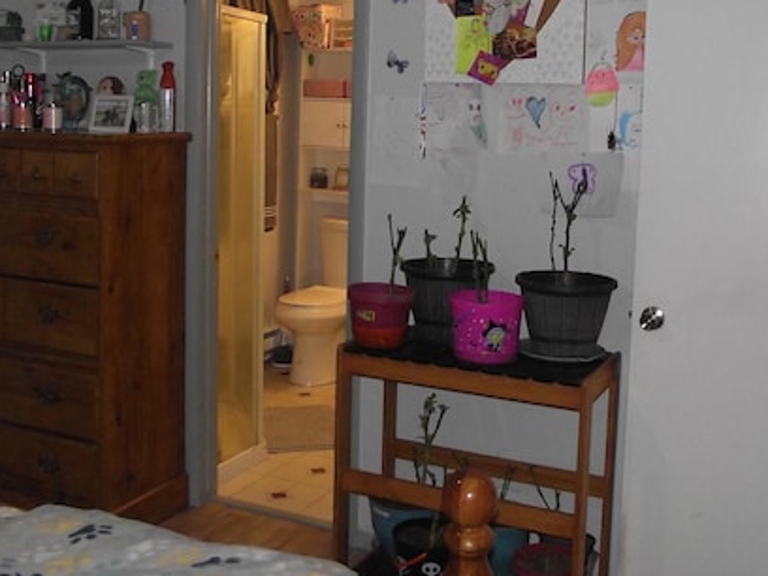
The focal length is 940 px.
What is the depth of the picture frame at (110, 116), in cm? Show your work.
Opposite edges: (88, 115), (132, 115)
Physical size ~ 16.4 cm
Size in the image = 132 - 88 = 44 px
Depth = focal length * physical size / size in the image = 940 * 16.4 / 44 = 350.4 cm
